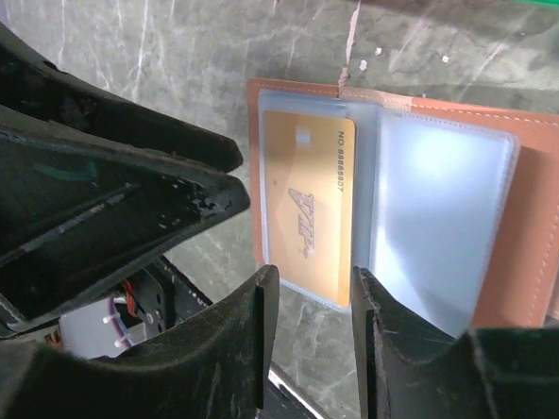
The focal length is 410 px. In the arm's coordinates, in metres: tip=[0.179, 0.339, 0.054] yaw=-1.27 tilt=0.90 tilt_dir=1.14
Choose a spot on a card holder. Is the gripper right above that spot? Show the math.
Card holder: at (388, 205)
Going straight down, the gripper lands at: (372, 249)
Error right in the picture ≈ 0.009 m
Error up in the picture ≈ 0.021 m
Picture right, in the arm's axes = (cos(yaw), sin(yaw)) = (cos(-1.27), sin(-1.27)) = (0.296, -0.955)
Picture up, in the arm's axes = (-sin(yaw), cos(yaw)) = (0.955, 0.296)
Move = error right · picture right + error up · picture up = 0.009 · (0.296, -0.955) + 0.021 · (0.955, 0.296) = (0.023, -0.002) m
New position = tip + move = (0.179, 0.339) + (0.023, -0.002) = (0.202, 0.337) m
Length of the move = √(0.023² + (-0.002)²) = 0.023 m
Lined up (within 0.02 m)? 0.023 ≥ 0.02, so no
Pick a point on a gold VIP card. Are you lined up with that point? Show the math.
Gold VIP card: at (307, 153)
Going straight down, the gripper lands at: (372, 249)
Error right in the picture ≈ -0.032 m
Error up in the picture ≈ 0.038 m
Picture right, in the arm's axes = (cos(yaw), sin(yaw)) = (cos(-1.27), sin(-1.27)) = (0.296, -0.955)
Picture up, in the arm's axes = (-sin(yaw), cos(yaw)) = (0.955, 0.296)
Move = error right · picture right + error up · picture up = -0.032 · (0.296, -0.955) + 0.038 · (0.955, 0.296) = (0.027, 0.042) m
New position = tip + move = (0.179, 0.339) + (0.027, 0.042) = (0.206, 0.381) m
Length of the move = √(0.027² + 0.042²) = 0.050 m
Lined up (within 0.02 m)? 0.050 ≥ 0.02, so no
